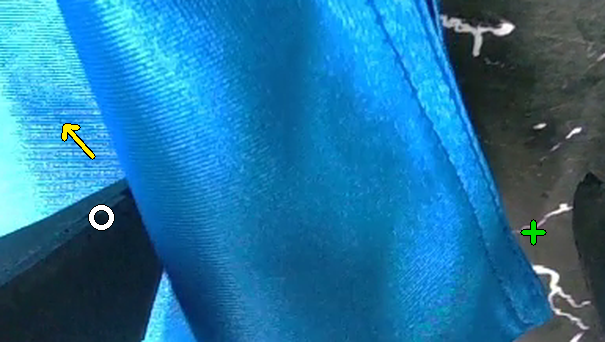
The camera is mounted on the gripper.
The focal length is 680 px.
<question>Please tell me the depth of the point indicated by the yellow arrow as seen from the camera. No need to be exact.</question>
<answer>15 centimeters</answer>
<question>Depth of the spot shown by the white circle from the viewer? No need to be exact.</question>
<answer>12 centimeters</answer>
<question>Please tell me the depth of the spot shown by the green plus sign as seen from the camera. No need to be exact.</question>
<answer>17 centimeters</answer>
